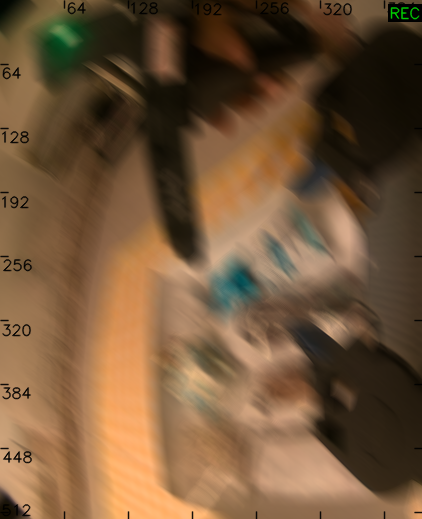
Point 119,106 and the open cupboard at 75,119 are two hundred eighty-five millimetres apart.
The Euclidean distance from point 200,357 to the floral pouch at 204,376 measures twenty-two millimetres.
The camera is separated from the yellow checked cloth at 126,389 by three hundred seventy-seven millimetres.
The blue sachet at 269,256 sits two hundred forty-five millimetres from the camera.
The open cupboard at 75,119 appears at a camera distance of nine hundred thirty-five millimetres.
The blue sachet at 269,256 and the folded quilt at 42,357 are eight hundred sixty-seven millimetres apart.
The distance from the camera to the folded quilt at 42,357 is five hundred ninety-three millimetres.
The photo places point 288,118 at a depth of three hundred forty-eight millimetres.
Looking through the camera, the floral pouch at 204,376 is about two hundred twenty-six millimetres away.
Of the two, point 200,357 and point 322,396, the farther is point 200,357.
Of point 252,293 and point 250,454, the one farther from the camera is point 252,293.
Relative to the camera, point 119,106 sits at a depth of one thousand ninety-three millimetres.
